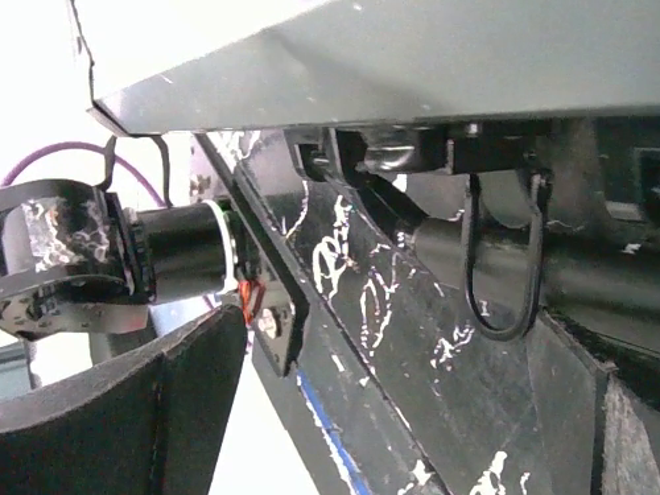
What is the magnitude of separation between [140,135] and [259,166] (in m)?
0.159

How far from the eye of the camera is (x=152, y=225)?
0.370 m

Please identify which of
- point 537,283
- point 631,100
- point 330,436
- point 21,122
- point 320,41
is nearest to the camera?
point 631,100

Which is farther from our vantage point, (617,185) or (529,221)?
(529,221)

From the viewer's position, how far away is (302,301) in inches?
13.05

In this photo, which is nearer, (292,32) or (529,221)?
(292,32)

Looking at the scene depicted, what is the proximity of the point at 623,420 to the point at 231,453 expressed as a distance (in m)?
0.503

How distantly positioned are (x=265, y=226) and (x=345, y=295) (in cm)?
10.3

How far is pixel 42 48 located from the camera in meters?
0.579

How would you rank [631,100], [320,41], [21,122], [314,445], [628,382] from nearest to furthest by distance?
[631,100] < [320,41] < [628,382] < [314,445] < [21,122]

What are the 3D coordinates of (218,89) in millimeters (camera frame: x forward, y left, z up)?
(100, 18, 27)

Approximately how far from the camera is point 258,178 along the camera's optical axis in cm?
36.2

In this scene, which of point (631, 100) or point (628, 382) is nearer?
point (631, 100)

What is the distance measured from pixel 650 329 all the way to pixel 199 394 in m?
0.095

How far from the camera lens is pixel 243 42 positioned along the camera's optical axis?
0.078 meters

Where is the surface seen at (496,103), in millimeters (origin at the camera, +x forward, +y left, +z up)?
(50, -15, 13)

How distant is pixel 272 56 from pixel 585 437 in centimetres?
8.0

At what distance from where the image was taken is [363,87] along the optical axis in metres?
0.065

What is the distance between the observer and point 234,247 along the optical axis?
1.251 feet

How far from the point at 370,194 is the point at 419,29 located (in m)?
0.131

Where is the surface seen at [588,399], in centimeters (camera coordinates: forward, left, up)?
(9.3, -4.4, -2.6)

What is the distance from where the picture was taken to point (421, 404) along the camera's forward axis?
0.774 ft

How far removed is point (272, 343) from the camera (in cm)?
37.5
